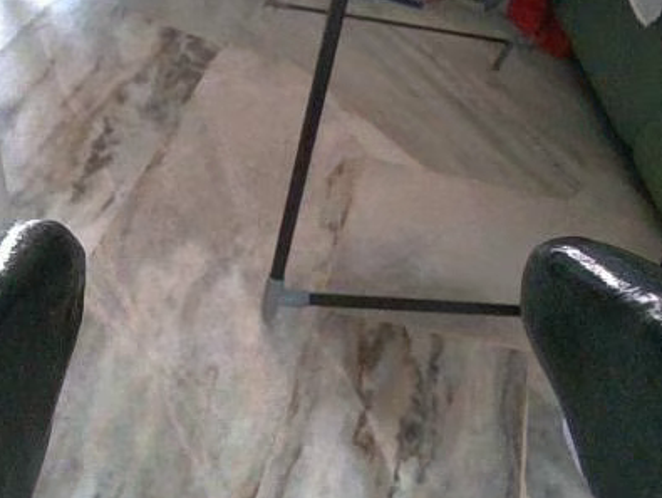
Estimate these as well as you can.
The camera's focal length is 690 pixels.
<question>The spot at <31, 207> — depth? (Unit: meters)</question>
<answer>0.840 m</answer>
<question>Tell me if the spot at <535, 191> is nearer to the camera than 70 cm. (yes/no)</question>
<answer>no</answer>
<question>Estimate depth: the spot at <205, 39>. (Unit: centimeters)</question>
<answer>112.2 cm</answer>
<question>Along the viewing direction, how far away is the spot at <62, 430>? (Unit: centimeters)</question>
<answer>70.1 cm</answer>
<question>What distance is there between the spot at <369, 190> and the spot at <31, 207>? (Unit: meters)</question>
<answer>0.483 m</answer>
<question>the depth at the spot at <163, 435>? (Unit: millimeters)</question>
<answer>733 mm</answer>
